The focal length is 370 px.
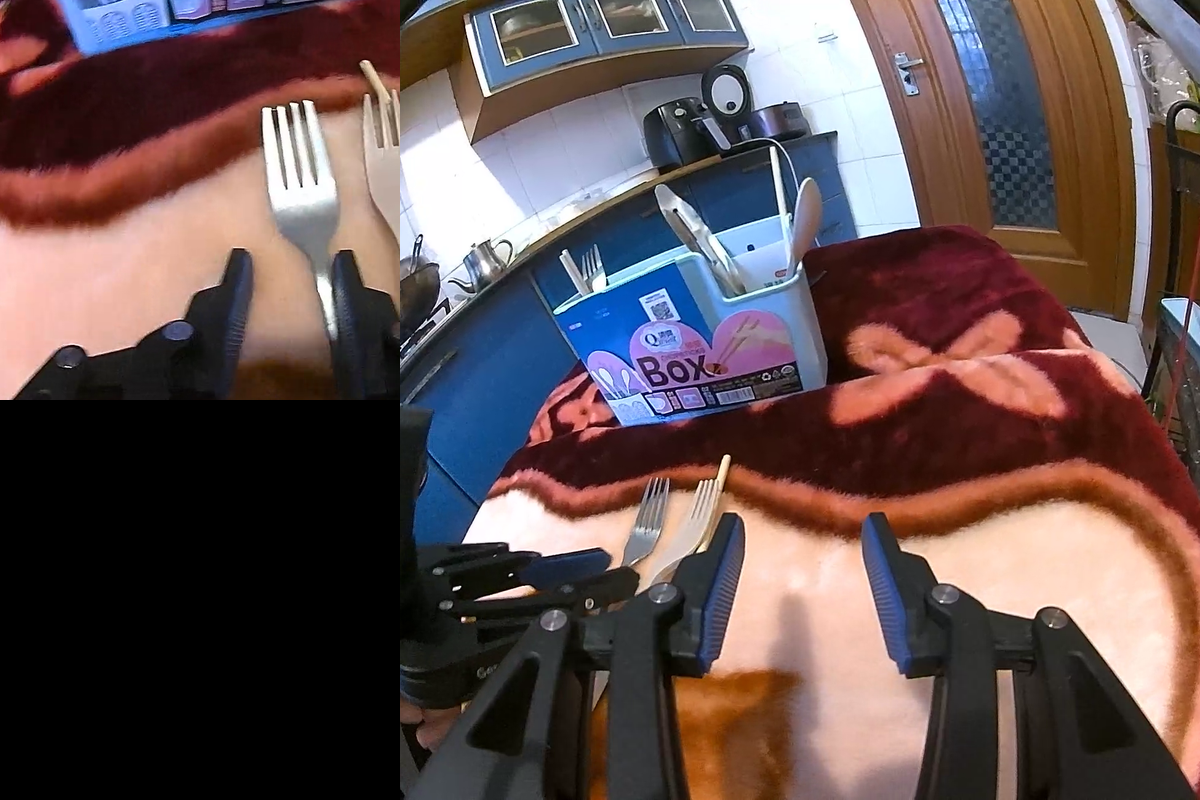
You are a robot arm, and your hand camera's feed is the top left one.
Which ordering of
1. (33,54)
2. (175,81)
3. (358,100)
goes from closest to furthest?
(358,100), (175,81), (33,54)

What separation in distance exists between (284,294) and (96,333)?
0.227 ft

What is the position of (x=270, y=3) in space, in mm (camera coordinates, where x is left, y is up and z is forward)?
(-33, 102, 170)

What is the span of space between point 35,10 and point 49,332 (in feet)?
0.690

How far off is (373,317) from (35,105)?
0.578 feet

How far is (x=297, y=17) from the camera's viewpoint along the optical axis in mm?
171

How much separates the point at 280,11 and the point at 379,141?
0.309ft

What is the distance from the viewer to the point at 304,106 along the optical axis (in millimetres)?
143

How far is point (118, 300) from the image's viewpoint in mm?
129

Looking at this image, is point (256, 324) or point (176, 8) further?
point (176, 8)

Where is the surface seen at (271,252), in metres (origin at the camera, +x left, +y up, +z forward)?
(-0.024, -0.018, 0.126)

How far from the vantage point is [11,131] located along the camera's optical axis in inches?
6.72

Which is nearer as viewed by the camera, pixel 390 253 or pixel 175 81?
pixel 390 253

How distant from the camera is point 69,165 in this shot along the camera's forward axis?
6.06 inches

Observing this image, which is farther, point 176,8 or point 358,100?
point 176,8

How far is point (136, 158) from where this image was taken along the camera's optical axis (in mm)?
149

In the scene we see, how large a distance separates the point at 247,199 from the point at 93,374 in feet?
0.274

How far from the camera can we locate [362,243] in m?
0.120

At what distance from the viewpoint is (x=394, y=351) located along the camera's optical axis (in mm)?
69

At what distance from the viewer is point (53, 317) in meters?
0.131

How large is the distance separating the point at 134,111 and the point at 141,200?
0.140 ft

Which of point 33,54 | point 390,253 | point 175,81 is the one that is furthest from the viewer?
point 33,54

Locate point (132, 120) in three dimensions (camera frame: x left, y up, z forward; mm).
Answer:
(30, 34, 158)
